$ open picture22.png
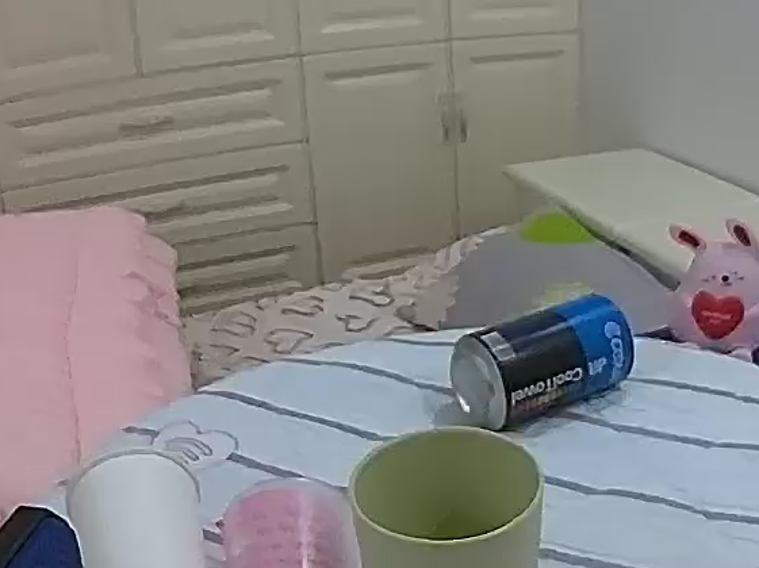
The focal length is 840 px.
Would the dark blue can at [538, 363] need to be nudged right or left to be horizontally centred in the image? left
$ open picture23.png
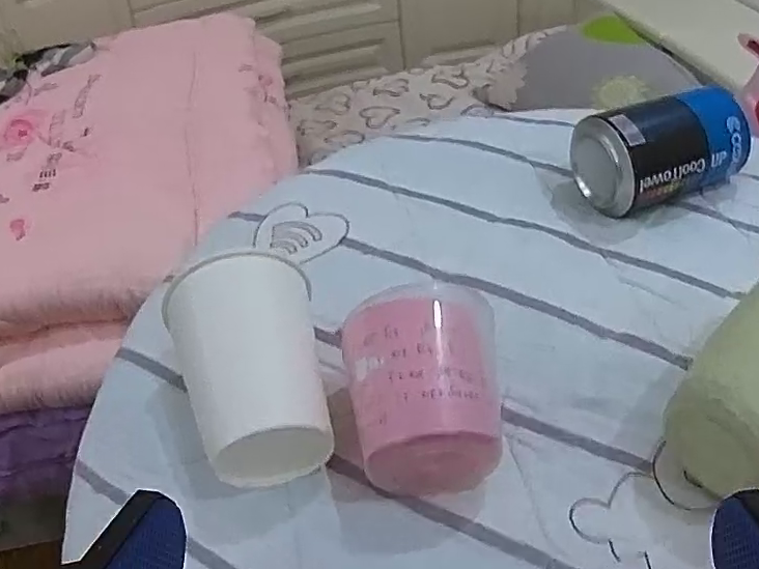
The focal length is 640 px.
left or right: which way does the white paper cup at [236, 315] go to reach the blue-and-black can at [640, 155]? right
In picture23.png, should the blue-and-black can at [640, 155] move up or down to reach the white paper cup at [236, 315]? down
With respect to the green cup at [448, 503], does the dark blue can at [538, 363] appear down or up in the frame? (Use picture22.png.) up
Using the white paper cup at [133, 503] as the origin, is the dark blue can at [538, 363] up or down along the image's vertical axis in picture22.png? up
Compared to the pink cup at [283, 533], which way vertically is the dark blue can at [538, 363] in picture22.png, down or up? up
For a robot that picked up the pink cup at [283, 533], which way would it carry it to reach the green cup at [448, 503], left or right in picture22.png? right
